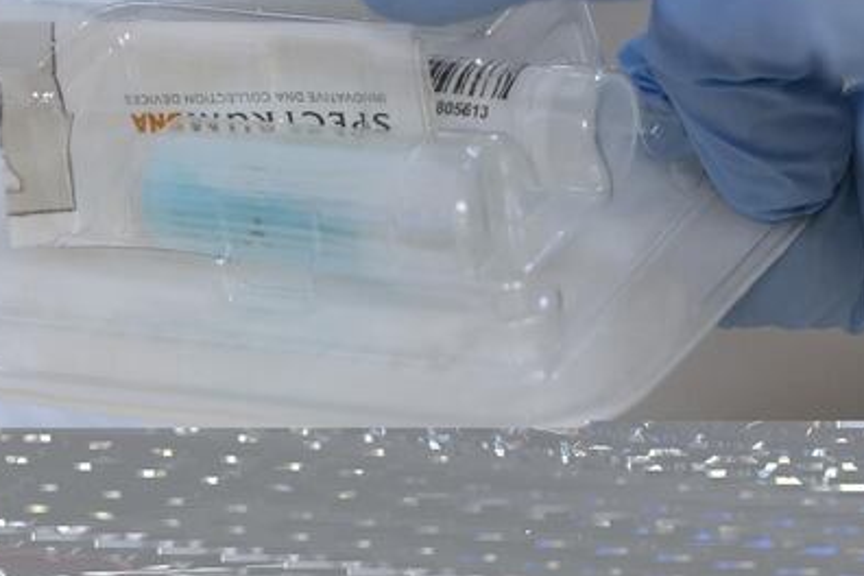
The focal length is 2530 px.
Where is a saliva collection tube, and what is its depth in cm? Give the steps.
Pixel: (297, 145)
Edge pixels: (1, 127), (629, 153)
Size in pixels = sqrt((629 - 1)**2 + (153 - 127)**2) = 629 px
Real size ~ 8.3 cm
Distance = focal length * real size / size in pixels = 2530 * 8.3 / 629 = 33.4 cm
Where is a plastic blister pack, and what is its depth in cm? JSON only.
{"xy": [212, 197], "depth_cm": 33.2}
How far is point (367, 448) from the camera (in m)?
0.242
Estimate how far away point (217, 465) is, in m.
0.240
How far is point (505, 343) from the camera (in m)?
0.320
